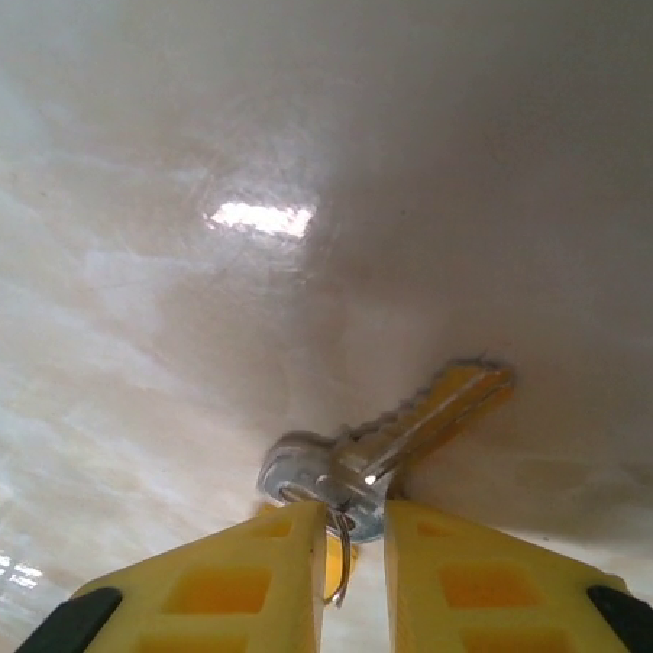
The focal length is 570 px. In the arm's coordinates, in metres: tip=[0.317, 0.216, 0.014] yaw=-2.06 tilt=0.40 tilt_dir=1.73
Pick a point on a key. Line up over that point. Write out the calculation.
Key: at (388, 443)
Where the gripper would land: (361, 511)
Offset right in the picture ≈ 0.004 m
Offset up in the picture ≈ 0.019 m
Picture right, in the arm's axes = (cos(yaw), sin(yaw)) = (cos(-2.06), sin(-2.06)) = (-0.470, -0.883)
Picture up, in the arm's axes = (-sin(yaw), cos(yaw)) = (0.883, -0.470)
Move = offset right · picture right + offset up · picture up = 0.004 · (-0.470, -0.883) + 0.019 · (0.883, -0.470) = (0.015, -0.012) m
Goal = tip + move = (0.317, 0.216) + (0.015, -0.012) = (0.332, 0.204) m
Length of the move = √(0.015² + (-0.012)²) = 0.019 m
Already lined up (within 0.02 m)? 0.019 < 0.02, so yes
